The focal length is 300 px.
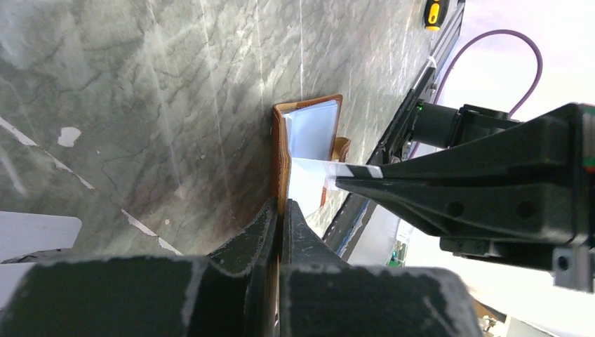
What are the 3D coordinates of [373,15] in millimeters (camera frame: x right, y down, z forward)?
(68, -137, 266)

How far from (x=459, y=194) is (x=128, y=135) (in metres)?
0.156

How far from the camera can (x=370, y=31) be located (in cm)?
27.3

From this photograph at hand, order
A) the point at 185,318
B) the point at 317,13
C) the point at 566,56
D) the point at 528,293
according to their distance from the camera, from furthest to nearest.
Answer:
the point at 528,293
the point at 566,56
the point at 317,13
the point at 185,318

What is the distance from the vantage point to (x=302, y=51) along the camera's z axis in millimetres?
196

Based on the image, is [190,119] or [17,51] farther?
[190,119]

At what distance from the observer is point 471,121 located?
1.348ft

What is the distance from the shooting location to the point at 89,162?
11.0cm

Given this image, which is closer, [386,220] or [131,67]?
[131,67]

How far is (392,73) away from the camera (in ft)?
1.179

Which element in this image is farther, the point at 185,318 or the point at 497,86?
the point at 497,86

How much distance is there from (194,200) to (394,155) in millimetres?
368

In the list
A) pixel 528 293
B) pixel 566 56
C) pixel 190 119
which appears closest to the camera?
pixel 190 119

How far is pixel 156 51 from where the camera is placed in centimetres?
11.7

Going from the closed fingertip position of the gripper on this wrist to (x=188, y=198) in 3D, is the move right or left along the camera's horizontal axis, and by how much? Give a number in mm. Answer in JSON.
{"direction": "left", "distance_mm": 50}

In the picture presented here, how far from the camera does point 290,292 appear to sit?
32mm

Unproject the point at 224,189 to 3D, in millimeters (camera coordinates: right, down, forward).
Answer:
(-42, 11, 176)

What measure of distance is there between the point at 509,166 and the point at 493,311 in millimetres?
2666

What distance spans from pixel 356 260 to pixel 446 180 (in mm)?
357

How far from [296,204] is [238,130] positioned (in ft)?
0.202

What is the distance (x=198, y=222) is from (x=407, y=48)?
1.106ft

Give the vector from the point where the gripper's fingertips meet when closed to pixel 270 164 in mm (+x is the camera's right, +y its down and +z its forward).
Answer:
(-12, -21, 58)

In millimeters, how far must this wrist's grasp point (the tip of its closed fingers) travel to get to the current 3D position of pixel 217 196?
46

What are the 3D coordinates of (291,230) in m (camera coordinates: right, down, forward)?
(-0.002, 0.020, 0.100)

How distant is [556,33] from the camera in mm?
534

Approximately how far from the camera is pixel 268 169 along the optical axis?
207mm

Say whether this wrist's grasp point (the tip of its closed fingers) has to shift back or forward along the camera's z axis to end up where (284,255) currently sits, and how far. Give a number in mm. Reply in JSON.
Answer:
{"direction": "back", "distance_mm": 68}
